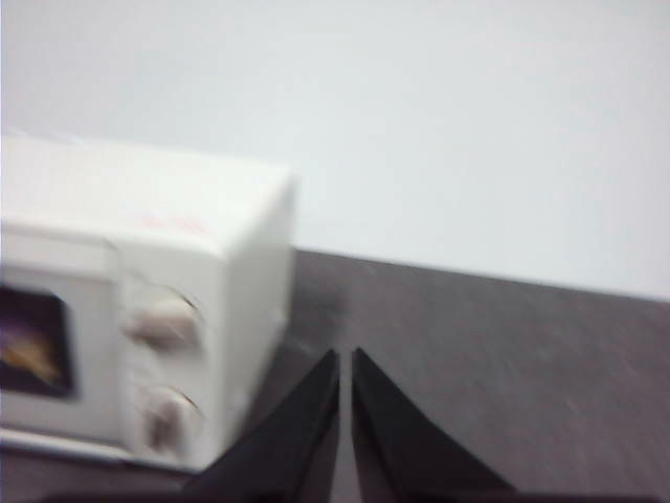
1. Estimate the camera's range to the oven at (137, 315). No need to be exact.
281mm
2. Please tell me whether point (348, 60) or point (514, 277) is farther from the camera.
point (514, 277)
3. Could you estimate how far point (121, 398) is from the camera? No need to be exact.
313mm
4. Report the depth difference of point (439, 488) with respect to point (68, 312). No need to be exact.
-225mm
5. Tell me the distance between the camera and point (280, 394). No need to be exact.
449mm
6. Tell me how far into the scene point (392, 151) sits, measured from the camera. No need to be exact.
687mm
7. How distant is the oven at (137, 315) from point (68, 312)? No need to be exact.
47mm
